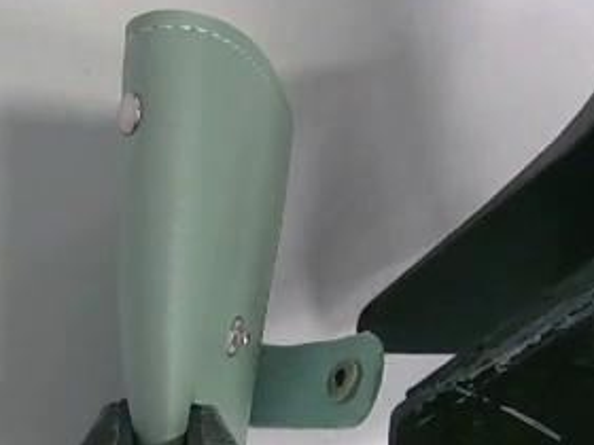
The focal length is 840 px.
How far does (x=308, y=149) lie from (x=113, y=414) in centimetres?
11.4

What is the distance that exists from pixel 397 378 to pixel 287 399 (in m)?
0.07

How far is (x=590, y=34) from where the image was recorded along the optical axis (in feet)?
1.04

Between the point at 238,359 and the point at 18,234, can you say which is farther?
the point at 18,234

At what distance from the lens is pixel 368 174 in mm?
240

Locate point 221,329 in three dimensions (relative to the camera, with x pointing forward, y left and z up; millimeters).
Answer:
(139, 13, -18)

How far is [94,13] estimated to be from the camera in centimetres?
18.9

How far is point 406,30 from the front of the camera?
0.26 metres

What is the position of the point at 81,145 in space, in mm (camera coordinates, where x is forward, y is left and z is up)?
(183, 48, 17)

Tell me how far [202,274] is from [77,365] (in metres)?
0.06

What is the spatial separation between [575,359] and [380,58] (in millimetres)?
122

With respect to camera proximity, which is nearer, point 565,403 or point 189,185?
point 189,185

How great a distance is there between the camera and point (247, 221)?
0.14 meters

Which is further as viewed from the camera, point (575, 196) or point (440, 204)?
point (440, 204)

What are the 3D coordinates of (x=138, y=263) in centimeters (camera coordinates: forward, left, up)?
(12.4, 2.4, -0.6)

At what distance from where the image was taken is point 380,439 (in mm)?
235

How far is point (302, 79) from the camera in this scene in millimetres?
228

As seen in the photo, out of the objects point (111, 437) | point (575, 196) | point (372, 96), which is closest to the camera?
point (111, 437)

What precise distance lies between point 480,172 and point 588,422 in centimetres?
13.0

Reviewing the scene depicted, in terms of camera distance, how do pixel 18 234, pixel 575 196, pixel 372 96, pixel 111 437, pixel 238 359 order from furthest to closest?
pixel 372 96, pixel 575 196, pixel 18 234, pixel 238 359, pixel 111 437

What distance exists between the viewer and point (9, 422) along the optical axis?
0.17 metres

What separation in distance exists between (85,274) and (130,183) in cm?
6.0

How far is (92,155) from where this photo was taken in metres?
0.18
